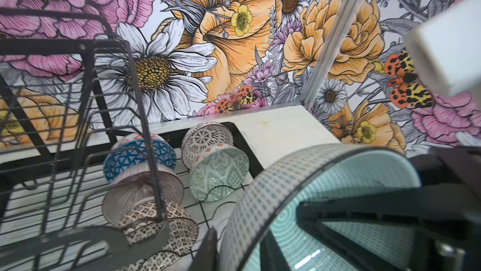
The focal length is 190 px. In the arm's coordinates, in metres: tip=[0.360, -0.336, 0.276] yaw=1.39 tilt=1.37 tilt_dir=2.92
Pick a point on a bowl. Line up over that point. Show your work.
Bowl: pixel (365, 247)
Spot straight below the gripper: (237, 241)
Offset right in the image ≈ 0.085 m
Offset up in the image ≈ 0.009 m, after correcting for the viewing angle (in raw pixels, the point is below the landing spot)
Image right, in the arm's axes = (cos(yaw), sin(yaw)) = (cos(1.39), sin(1.39)) = (0.180, 0.984)
Image up, in the arm's axes = (-sin(yaw), cos(yaw)) = (-0.984, 0.180)
Move = offset right × image right + offset up × image up = 0.085 × (0.180, 0.984) + 0.009 × (-0.984, 0.180) = (0.006, 0.085) m
Target = tip + move = (0.360, -0.336) + (0.006, 0.085) = (0.366, -0.251) m
Distance to move = √(0.006² + 0.085²) = 0.085 m
Lined up already (within 0.02 m)? 0.085 ≥ 0.02, so no
